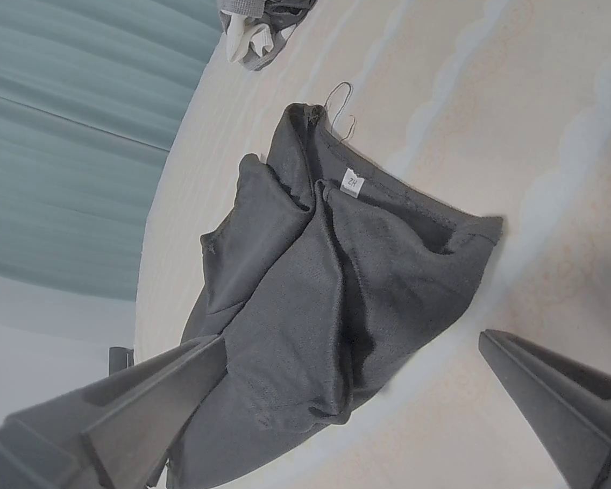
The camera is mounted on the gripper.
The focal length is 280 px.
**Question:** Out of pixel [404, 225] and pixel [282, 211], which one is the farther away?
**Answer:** pixel [282, 211]

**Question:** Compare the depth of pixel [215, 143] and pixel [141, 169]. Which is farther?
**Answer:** pixel [141, 169]

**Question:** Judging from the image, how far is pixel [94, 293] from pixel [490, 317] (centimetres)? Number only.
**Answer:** 297.0

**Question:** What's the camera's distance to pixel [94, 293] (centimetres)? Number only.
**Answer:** 225.7

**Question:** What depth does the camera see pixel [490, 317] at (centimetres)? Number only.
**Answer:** 9.0

